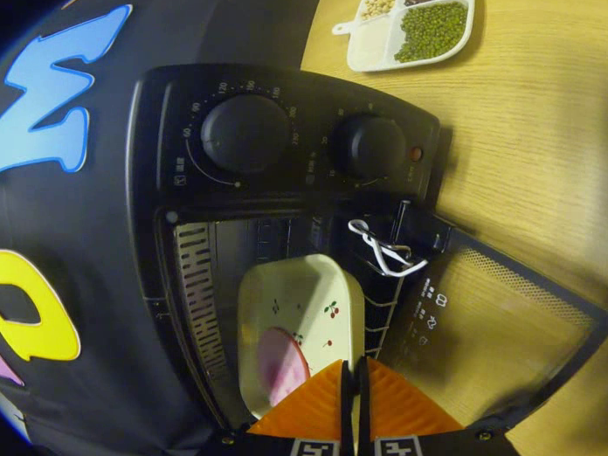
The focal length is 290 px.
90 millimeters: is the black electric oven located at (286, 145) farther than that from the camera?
Yes
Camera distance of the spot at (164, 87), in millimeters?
Approx. 91 millimeters
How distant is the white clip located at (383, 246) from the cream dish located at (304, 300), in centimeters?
Approx. 6.1 centimeters
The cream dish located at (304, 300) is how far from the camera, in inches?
Approx. 6.6 inches
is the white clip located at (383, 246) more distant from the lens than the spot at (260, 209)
Yes
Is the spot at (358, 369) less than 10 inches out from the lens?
Yes
